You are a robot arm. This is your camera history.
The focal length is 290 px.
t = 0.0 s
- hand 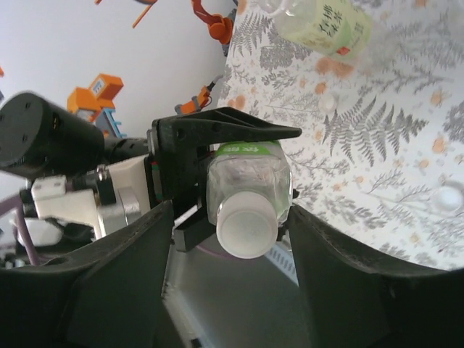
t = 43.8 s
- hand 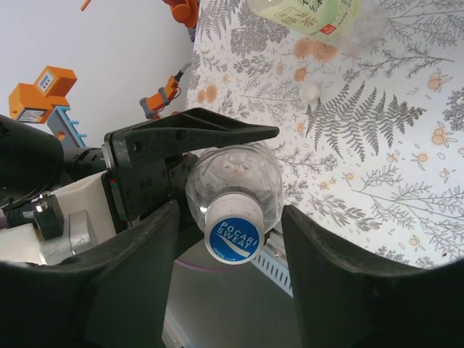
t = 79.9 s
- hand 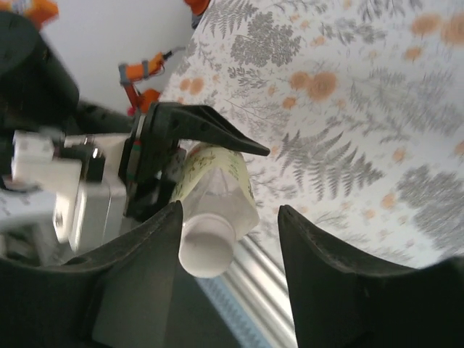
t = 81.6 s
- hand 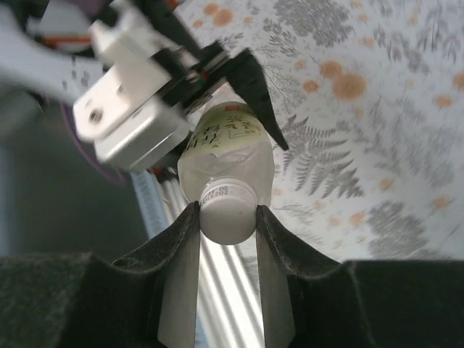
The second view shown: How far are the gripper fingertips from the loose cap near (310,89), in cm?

33.1 centimetres

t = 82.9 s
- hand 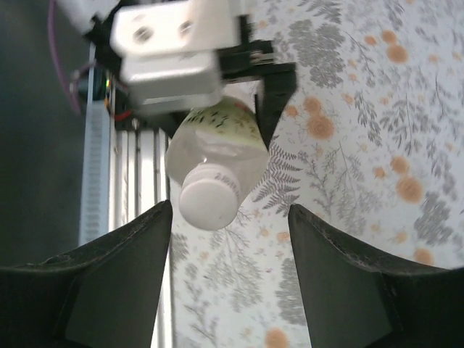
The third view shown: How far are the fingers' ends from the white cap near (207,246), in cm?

2.3 centimetres

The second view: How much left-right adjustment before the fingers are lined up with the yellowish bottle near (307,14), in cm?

right 7.0 centimetres

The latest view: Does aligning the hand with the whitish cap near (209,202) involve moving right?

no

